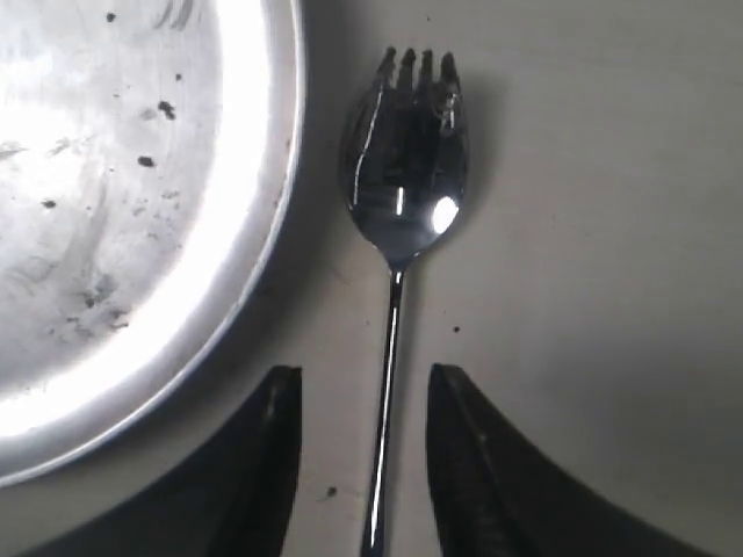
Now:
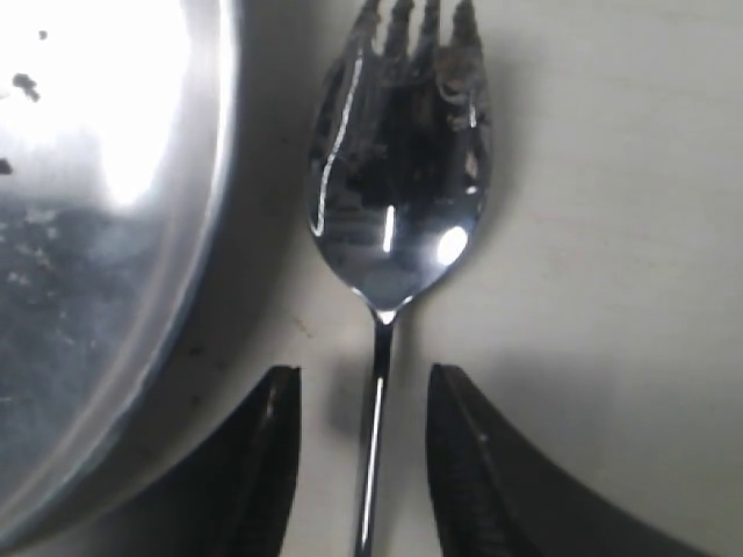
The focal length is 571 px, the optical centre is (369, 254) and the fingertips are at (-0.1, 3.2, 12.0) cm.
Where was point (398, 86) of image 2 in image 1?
[406, 108]
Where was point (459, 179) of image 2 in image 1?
[446, 169]
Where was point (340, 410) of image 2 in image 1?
[366, 337]
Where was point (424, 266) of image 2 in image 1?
[425, 229]
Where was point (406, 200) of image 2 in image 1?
[412, 184]
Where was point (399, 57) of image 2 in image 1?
[407, 90]
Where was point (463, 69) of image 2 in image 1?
[447, 96]
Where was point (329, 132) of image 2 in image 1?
[360, 140]
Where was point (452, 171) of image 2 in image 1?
[441, 164]
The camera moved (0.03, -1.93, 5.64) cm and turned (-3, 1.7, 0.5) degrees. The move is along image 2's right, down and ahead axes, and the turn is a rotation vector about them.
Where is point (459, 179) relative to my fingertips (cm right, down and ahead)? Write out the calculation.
Same point in image 1: (446, 169)
Lens distortion: small
Corrected for the turn = (446, 169) rotated by (3, -1.7, -0.5) degrees = (429, 138)
Parallax in y = 138 - 179 = -41 px
Pixels from centre = 138 - 254 = -116 px
Depth = (focal length * move down - pixels from centre * move ahead) / parallax = (571 * (-1.93) - (-116) * 5.64) / (-41) = (-1102.03 - (-654.24)) / (-41) = -447.79 / (-41) = 10.9 cm
Right of the camera = (x - centre x) * depth / focal length = (459 - 369) * 10.9 / 571 = 1.7 cm
Down from the camera = (y - centre y) * depth / focal length = (179 - 254) * 10.9 / 571 = -1.4 cm
Offset = (right, down, depth) - fingertips = (1.7, -1.4, 10.9) - (-0.1, 3.2, 12.0) = (1.8, -4.6, -1.1) cm
Between the fingers? no
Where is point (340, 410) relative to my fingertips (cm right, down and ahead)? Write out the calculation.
Same point in image 1: (366, 337)
Lens distortion: small
Corrected for the turn = (366, 337) rotated by (3, -1.7, -0.5) degrees = (350, 307)
Parallax in y = 307 - 410 = -103 px
Pixels from centre = 307 - 254 = 53 px
Depth = (focal length * move down - pixels from centre * move ahead) / parallax = (571 * (-1.93) - 53 * 5.64) / (-103) = (-1102.03 - 298.92) / (-103) = -1400.95 / (-103) = 13.6 cm
Right of the camera = (x - centre x) * depth / focal length = (340 - 369) * 13.6 / 571 = -0.7 cm
Down from the camera = (y - centre y) * depth / focal length = (410 - 254) * 13.6 / 571 = 3.7 cm
Offset = (right, down, depth) - fingertips = (-0.7, 3.7, 13.6) - (-0.1, 3.2, 12.0) = (-0.6, 0.5, 1.6) cm
Between the fingers? maybe
